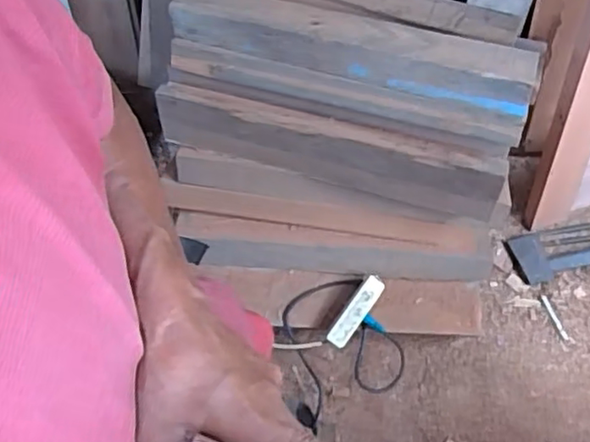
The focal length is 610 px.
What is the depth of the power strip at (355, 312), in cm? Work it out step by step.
Opposite edges: (378, 278), (332, 345)
Physical size ≈ 17.0 cm
Apparent size = sqrt((378 - 332)^2 + (345 - 278)^2) = 81 px
Distance = focal length * physical size / apparent size = 610 * 17.0 / 81 = 128.0 cm
